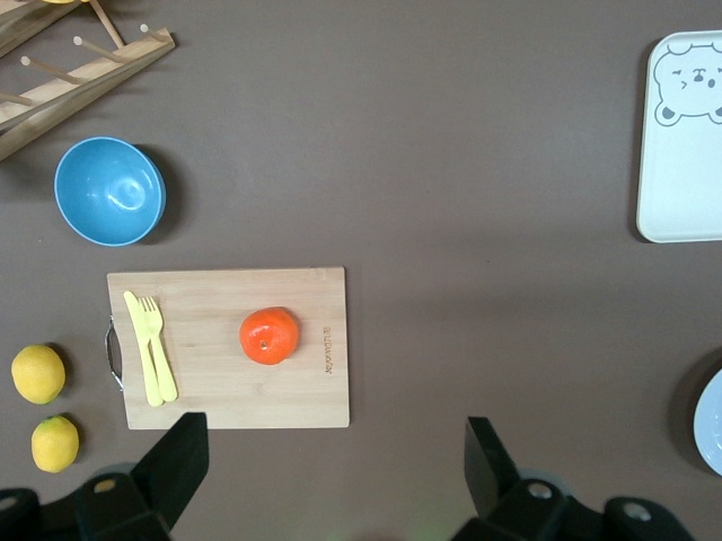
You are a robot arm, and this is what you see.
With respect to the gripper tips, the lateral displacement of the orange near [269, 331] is 0.112 metres to the left.
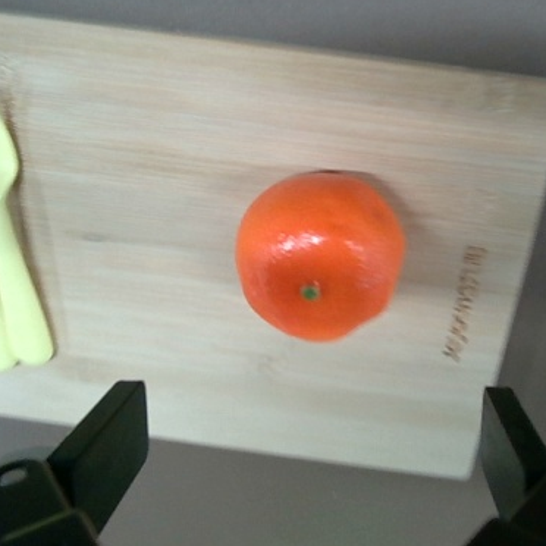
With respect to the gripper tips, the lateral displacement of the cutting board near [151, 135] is 0.085 metres to the left.
